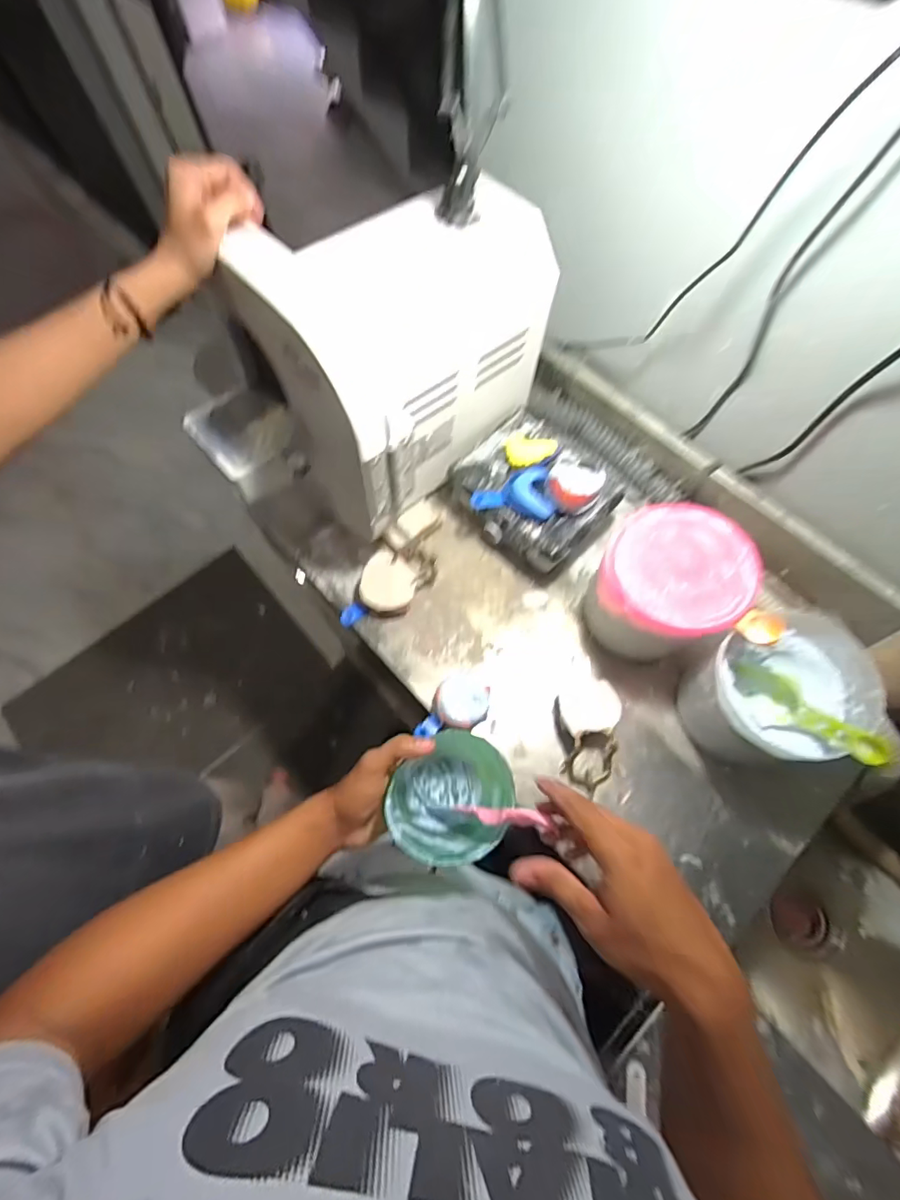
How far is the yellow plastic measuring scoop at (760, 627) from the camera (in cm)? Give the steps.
Endpoints: (735, 627), (786, 627)
Real size: about 5.5 cm
Size in pixels = 786 - 735 = 51 px
Focal length: about 500 px
Depth = focal length * real size / size in pixels = 500 * 5.5 / 51 = 53.9 cm
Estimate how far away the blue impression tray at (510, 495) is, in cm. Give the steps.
Endpoints: (469, 504), (555, 504)
Real size: about 11.7 cm
Size in pixels = 555 - 469 = 86 px
Depth = focal length * real size / size in pixels = 500 * 11.7 / 86 = 68.0 cm
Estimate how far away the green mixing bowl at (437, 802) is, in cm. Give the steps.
Endpoints: (447, 729), (447, 868)
Real size: about 14.0 cm
Size in pixels = 868 - 729 = 139 px
Depth = focal length * real size / size in pixels = 500 * 14.0 / 139 = 50.4 cm
